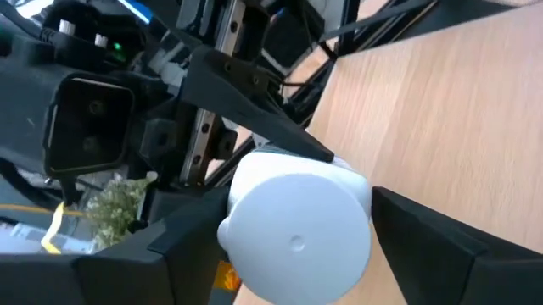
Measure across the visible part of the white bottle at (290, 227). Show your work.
Physical size ≈ 3.8 cm
Edge pixels: (227, 217), (370, 241)
Size in the image = √((370 − 227)² + (241 − 217)²) = 145 px
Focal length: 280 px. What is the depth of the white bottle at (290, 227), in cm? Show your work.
Depth = focal length × physical size ÷ size in the image = 280 × 3.8 ÷ 145 = 7.3 cm
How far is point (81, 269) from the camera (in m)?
0.037
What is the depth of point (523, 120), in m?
0.148
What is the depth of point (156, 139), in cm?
15.1
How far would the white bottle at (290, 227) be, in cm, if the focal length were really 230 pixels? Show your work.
Depth = focal length × physical size ÷ size in the image = 230 × 3.8 ÷ 145 = 6.0 cm
